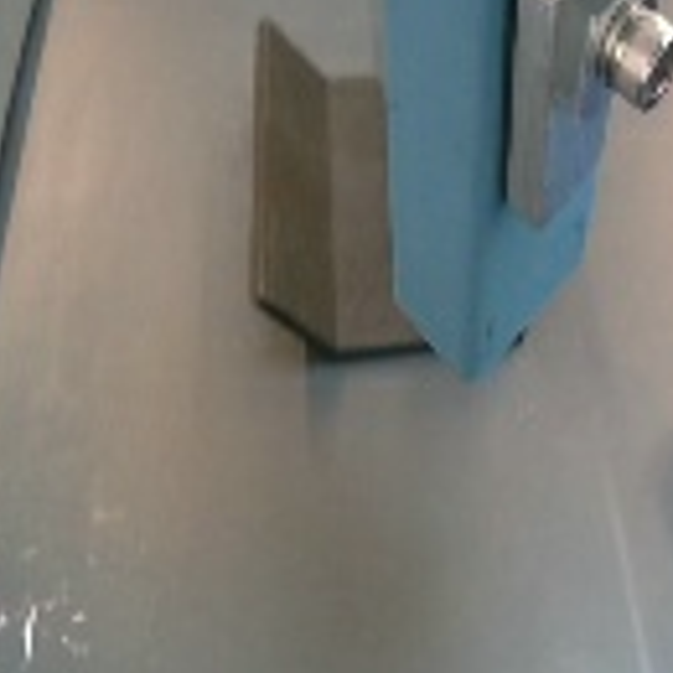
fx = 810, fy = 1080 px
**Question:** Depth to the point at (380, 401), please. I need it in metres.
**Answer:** 0.323

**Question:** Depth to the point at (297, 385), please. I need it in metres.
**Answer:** 0.329

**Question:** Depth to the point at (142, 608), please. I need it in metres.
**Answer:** 0.296

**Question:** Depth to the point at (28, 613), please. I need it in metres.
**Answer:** 0.298

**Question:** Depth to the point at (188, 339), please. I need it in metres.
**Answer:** 0.342

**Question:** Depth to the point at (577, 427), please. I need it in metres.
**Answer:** 0.311

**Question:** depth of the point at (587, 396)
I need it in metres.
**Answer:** 0.317

